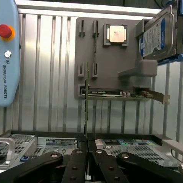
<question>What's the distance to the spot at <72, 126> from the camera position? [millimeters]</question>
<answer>401</answer>
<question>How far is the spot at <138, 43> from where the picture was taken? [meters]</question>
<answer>0.414</answer>
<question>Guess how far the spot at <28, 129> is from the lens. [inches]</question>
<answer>15.2</answer>
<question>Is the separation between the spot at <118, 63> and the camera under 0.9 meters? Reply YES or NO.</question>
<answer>YES</answer>
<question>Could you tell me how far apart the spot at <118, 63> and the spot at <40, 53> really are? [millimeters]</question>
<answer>208</answer>
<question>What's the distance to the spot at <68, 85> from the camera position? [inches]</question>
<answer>15.7</answer>
